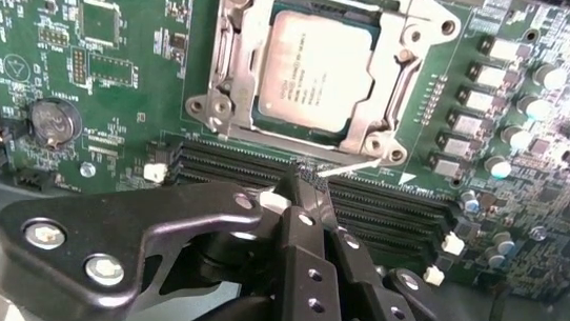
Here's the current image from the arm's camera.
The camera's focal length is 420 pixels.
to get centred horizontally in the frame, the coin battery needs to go right.
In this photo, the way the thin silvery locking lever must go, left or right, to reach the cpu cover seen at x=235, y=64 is left.
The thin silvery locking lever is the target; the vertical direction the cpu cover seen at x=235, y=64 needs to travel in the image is down.
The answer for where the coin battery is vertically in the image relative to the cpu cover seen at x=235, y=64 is down.
